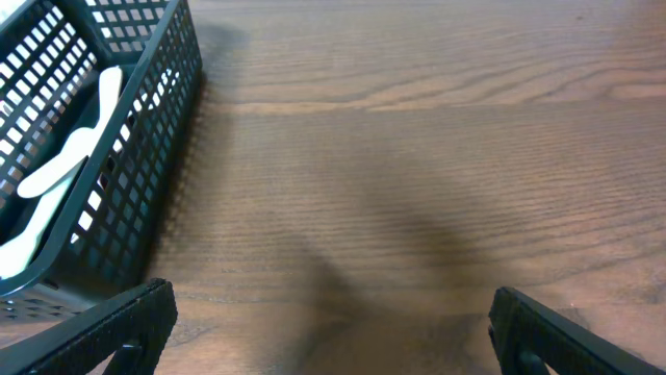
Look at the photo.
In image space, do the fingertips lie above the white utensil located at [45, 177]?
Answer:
Nope
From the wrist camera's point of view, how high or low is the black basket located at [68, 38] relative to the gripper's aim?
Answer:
6.7 centimetres up
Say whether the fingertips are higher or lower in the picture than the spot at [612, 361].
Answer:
Higher
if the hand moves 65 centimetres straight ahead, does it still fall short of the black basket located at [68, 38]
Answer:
Nope
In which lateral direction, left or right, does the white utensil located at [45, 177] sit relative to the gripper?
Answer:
Left
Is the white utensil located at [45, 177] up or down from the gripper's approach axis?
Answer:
Down
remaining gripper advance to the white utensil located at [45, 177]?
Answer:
Approximately 16.1 centimetres
